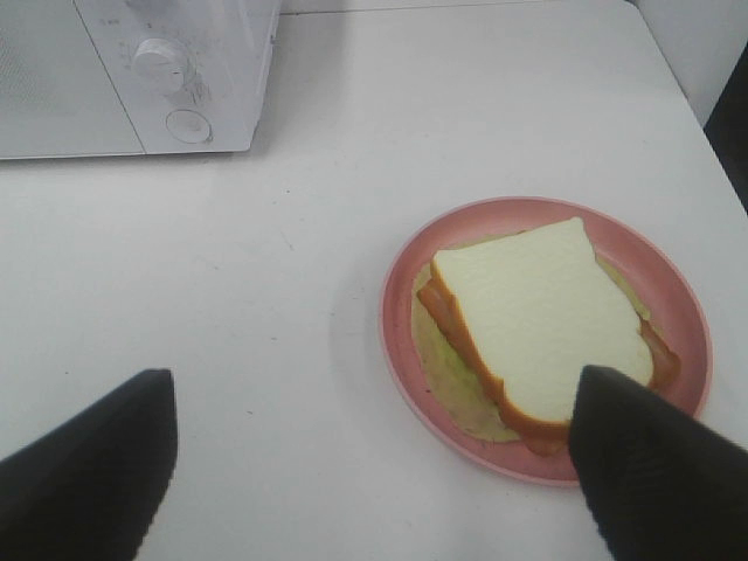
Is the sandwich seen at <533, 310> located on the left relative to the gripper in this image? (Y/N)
N
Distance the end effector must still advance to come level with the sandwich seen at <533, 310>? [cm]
22 cm
